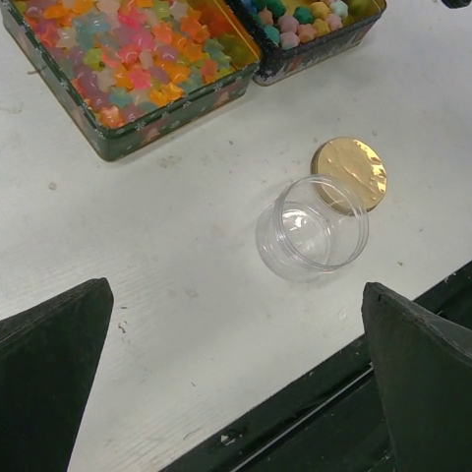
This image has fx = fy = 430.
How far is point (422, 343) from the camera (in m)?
0.097
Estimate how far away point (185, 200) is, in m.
0.384
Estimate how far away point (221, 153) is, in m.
0.409
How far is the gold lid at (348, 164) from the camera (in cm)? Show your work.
True size ≈ 8.2 cm
Edge pixels: (321, 146), (385, 190)
Size in pixels = sqrt((385 - 321)^2 + (190 - 146)^2) = 78 px
Depth = focal length * true size / size in pixels = 430 * 8.2 / 78 = 45.2 cm
